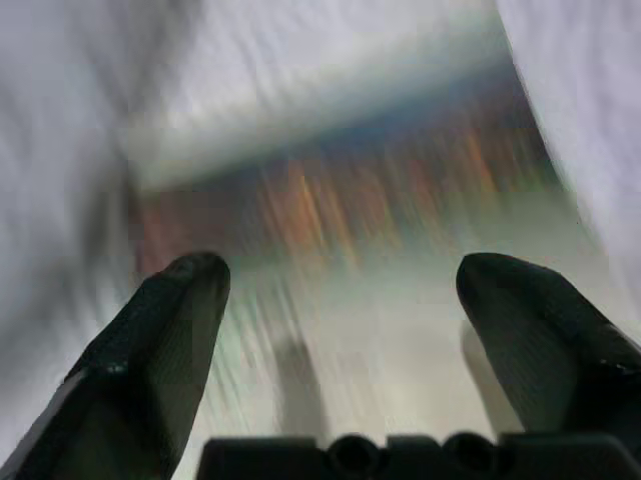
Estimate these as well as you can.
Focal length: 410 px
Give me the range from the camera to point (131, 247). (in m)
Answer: Roughly 0.189 metres
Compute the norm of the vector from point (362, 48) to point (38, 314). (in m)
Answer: Roughly 0.198 metres
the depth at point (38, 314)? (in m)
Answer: Roughly 0.171 metres
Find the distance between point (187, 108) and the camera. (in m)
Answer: Roughly 0.225 metres
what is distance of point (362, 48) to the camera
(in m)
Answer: Roughly 0.213 metres
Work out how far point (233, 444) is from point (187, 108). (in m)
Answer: Roughly 0.209 metres
